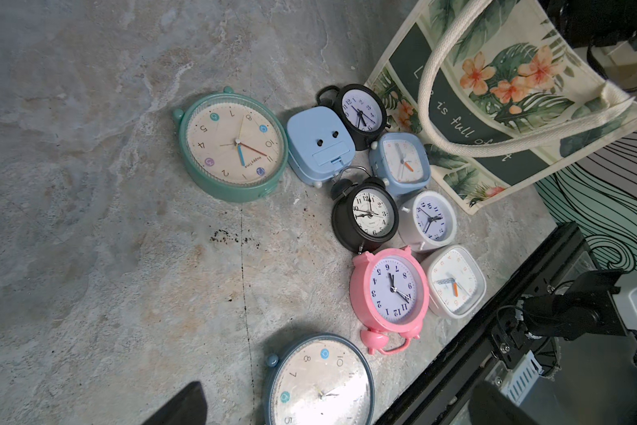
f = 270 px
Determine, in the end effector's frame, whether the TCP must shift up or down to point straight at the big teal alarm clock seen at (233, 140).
up

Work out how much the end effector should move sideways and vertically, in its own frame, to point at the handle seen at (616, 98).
right 28.5 centimeters / up 7.7 centimeters

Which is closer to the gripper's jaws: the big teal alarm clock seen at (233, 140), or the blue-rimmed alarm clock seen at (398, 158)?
the big teal alarm clock

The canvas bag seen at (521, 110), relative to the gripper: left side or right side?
right

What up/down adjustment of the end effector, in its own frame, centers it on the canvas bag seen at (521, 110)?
up 6.3 centimeters

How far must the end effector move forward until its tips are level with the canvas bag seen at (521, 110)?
around 30.3 centimeters

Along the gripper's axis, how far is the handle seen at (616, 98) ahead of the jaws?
around 24.5 centimeters

